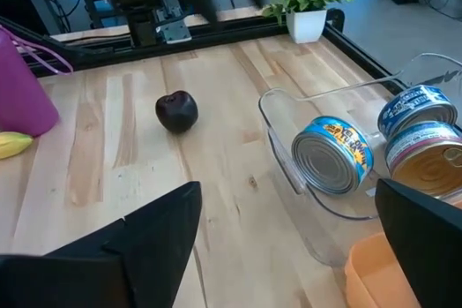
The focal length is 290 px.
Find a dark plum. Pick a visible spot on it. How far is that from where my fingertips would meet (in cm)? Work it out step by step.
Where the fingertips would meet: at (296, 196), depth: about 10.9 cm
Dark plum: at (177, 111), depth: about 38.1 cm
Ahead = object depth - fingertip depth = 38.1 - 10.9 = 27.2 cm
Right of the fingertips: about -13.1 cm
Down from the fingertips: about -6.6 cm
Total distance = sqrt(ahead^2 + right^2 + down^2) = sqrt(27.2^2 + (-13.1)^2 + (-6.6)^2) = 30.9 cm
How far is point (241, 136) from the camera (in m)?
0.407
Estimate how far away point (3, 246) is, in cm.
29.2
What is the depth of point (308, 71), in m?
0.531
